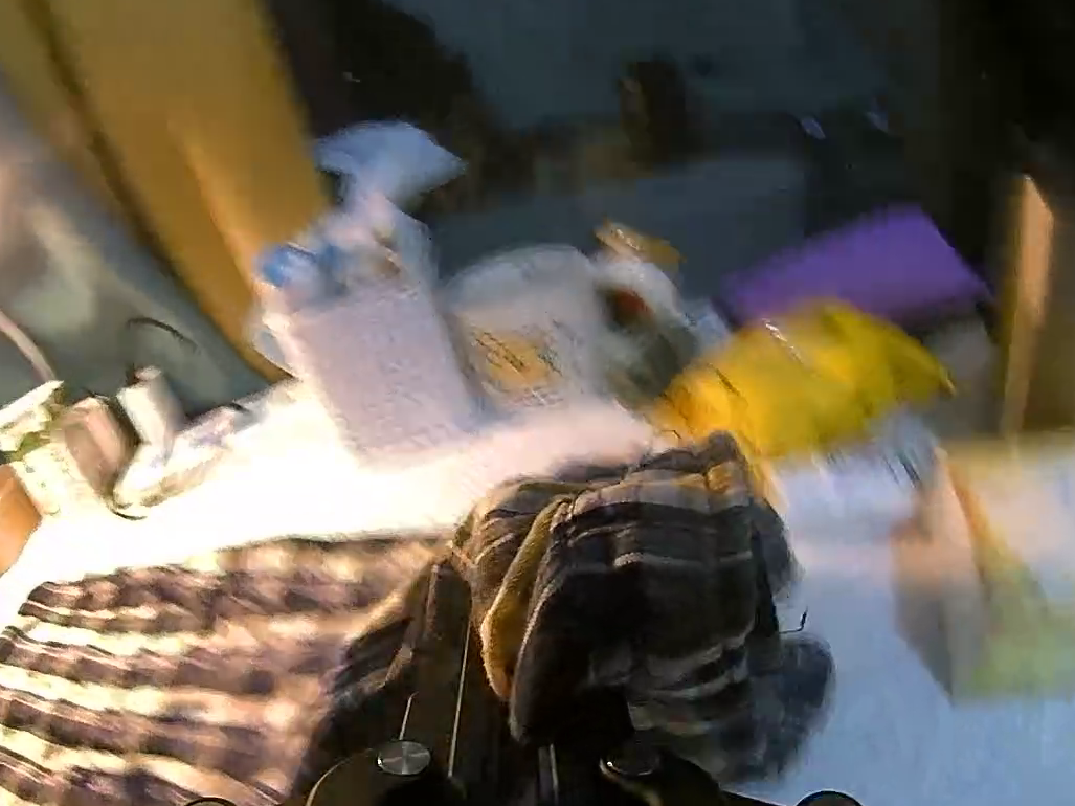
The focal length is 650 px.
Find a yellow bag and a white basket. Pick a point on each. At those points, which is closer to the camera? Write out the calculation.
Yellow bag: pixel (812, 379), depth ≈ 27.3 cm
White basket: pixel (376, 355), depth ≈ 37.3 cm
Comparison: 27.3 < 37.3
Closer to the camera: yellow bag
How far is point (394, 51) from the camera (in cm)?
42.3
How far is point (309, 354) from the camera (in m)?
0.37
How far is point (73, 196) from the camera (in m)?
0.34
